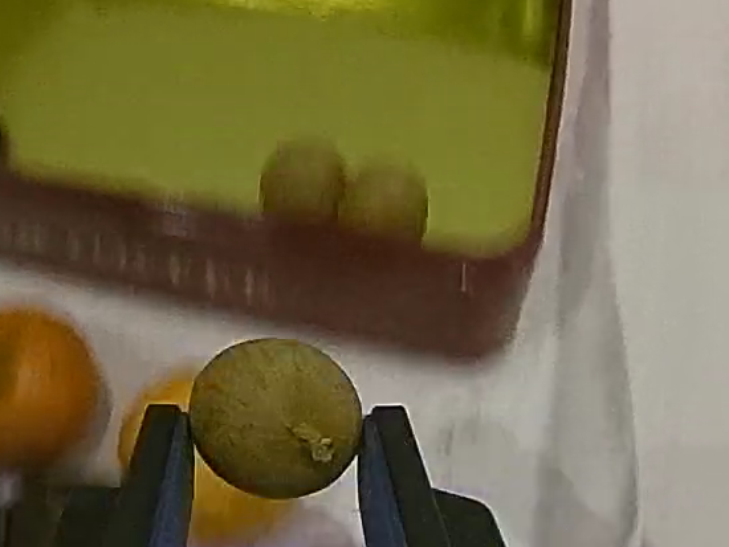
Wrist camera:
The small brown-green fruit at pixel (383, 203) doesn't move. Which way, right or left, does the small brown fruit at pixel (273, 407) need to travel in the image to reach it?
right
Does the width of the small brown fruit at pixel (273, 407) fall short of 10 millimetres? Write 1 for yes and 0 for no.
0
When the small brown-green fruit at pixel (383, 203) is the comparison point, does the small brown fruit at pixel (273, 407) sit closer to the camera or farther from it?
closer
